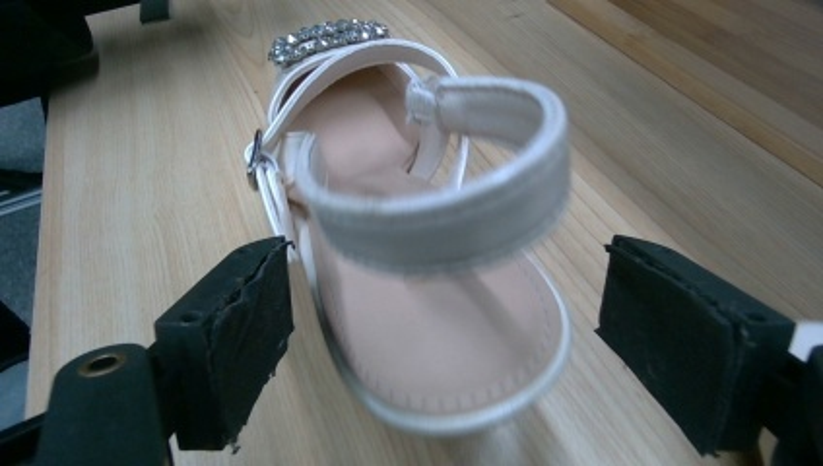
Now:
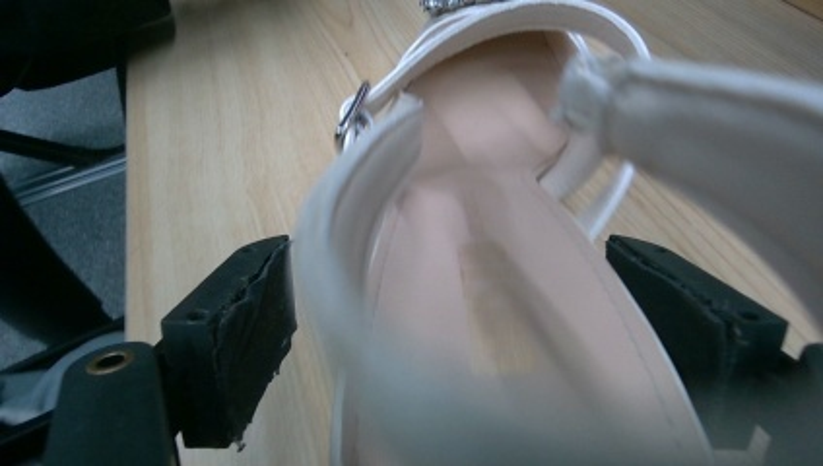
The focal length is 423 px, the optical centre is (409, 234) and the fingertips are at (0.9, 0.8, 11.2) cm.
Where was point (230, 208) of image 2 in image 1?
[137, 232]
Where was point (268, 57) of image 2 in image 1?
[185, 93]
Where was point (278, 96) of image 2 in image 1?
[190, 129]
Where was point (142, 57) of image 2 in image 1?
[65, 91]
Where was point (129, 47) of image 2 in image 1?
[52, 81]
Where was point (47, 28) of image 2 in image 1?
out of view
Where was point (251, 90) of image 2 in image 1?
[166, 124]
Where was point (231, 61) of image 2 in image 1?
[150, 96]
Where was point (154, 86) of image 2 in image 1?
[74, 119]
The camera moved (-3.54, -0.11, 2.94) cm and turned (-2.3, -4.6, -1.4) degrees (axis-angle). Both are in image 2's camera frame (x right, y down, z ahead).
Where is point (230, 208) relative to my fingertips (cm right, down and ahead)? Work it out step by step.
In image 1: (137, 232)
Lens distortion: small
Without the rotation = (137, 232) rotated by (2.3, 4.6, 1.4) degrees = (183, 210)
Parallax in x = 183 - 230 = -47 px
Pixels from centre = 183 - 409 = -226 px
Depth = (focal length * move right - pixels from centre * move ahead) / parallax = (423 * (-3.54) - (-226) * 2.94) / (-47) = (-1497.42 - (-664.44)) / (-47) = -832.98 / (-47) = 17.7 cm
Right of the camera = (x - centre x) * depth / focal length = (230 - 409) * 17.7 / 423 = -7.5 cm
Down from the camera = (y - centre y) * depth / focal length = (208 - 234) * 17.7 / 423 = -1.1 cm
Offset = (right, down, depth) - fingertips = (-7.5, -1.1, 17.7) - (0.9, 0.8, 11.2) = (-8.4, -1.9, 6.5) cm
Between the fingers? no
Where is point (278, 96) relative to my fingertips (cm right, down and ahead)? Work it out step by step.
In image 1: (190, 129)
Lens distortion: small
Without the rotation = (190, 129) rotated by (2.3, 4.6, 1.4) degrees = (232, 110)
Parallax in x = 232 - 278 = -46 px
Pixels from centre = 232 - 409 = -177 px
Depth = (focal length * move right - pixels from centre * move ahead) / parallax = (423 * (-3.54) - (-177) * 2.94) / (-46) = (-1497.42 - (-520.38)) / (-46) = -977.04 / (-46) = 21.2 cm
Right of the camera = (x - centre x) * depth / focal length = (278 - 409) * 21.2 / 423 = -6.6 cm
Down from the camera = (y - centre y) * depth / focal length = (96 - 234) * 21.2 / 423 = -6.9 cm
Offset = (right, down, depth) - fingertips = (-6.6, -6.9, 21.2) - (0.9, 0.8, 11.2) = (-7.5, -7.7, 10.0) cm
Between the fingers? no
